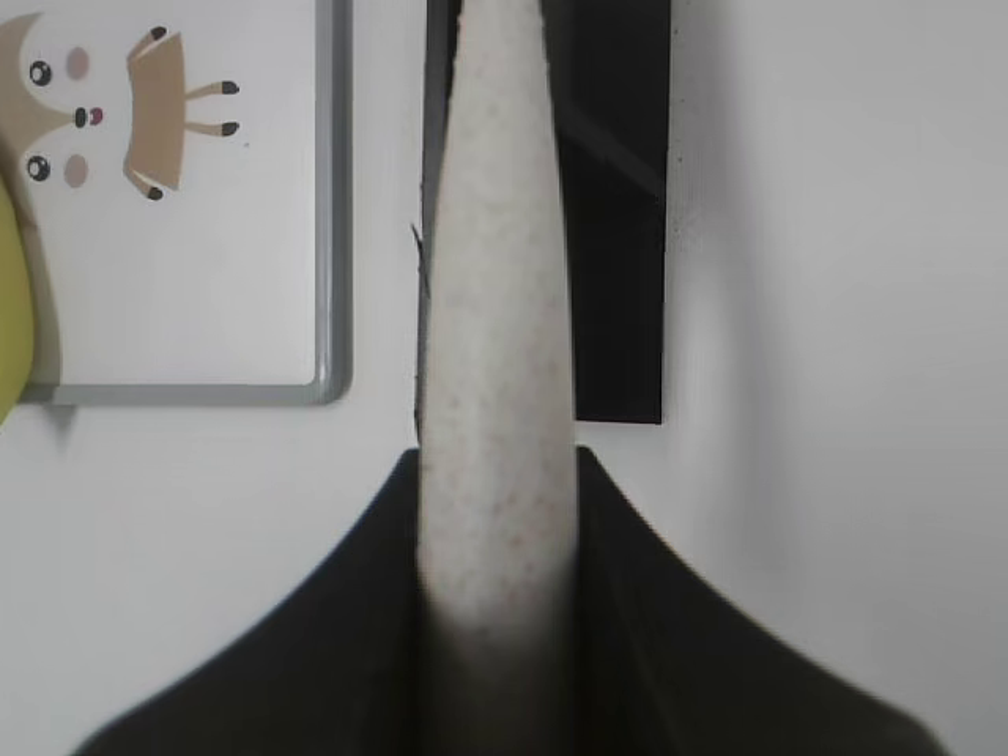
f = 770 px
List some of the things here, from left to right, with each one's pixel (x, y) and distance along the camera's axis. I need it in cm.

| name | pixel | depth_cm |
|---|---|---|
| yellow round object | [16, 311] | 29.0 |
| white deer tray | [177, 174] | 29.3 |

